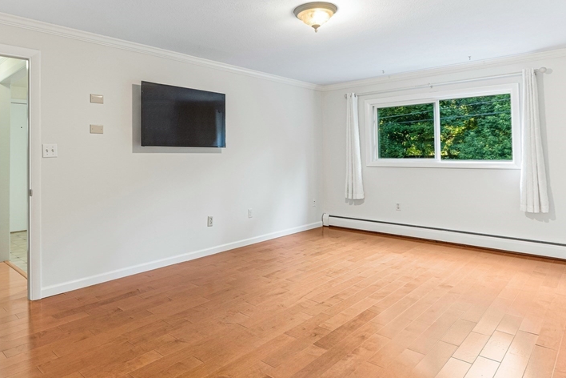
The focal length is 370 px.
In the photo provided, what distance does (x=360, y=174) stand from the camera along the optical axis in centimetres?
632

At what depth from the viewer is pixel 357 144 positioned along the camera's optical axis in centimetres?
625

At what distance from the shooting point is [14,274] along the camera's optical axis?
377 cm

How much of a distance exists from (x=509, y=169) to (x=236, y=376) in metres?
4.52

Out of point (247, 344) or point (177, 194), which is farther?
point (177, 194)

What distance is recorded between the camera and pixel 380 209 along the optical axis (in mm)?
6258

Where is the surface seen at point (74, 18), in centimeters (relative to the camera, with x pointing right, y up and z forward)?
(-181, 147, 295)

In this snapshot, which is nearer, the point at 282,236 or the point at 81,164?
the point at 81,164

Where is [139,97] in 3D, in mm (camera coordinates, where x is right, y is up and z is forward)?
(-1558, 990, 3796)

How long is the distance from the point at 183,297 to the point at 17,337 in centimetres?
128

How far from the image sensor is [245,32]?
353 cm

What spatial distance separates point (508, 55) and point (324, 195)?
333cm

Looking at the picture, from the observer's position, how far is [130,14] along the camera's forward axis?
2.93 metres

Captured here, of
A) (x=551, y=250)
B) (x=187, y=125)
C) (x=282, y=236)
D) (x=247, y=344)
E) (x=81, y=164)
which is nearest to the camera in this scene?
(x=247, y=344)

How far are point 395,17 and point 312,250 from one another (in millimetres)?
2968

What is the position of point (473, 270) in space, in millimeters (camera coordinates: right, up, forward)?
(2052, -877, 4416)

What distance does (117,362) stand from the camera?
7.29ft

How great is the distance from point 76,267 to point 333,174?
14.8 feet

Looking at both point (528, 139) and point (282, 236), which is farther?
point (282, 236)

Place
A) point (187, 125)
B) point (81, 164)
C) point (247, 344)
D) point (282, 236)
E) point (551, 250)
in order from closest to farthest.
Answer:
1. point (247, 344)
2. point (81, 164)
3. point (187, 125)
4. point (551, 250)
5. point (282, 236)

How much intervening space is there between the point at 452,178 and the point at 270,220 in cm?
264

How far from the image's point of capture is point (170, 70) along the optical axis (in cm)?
413

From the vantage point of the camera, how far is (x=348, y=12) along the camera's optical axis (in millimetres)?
3166
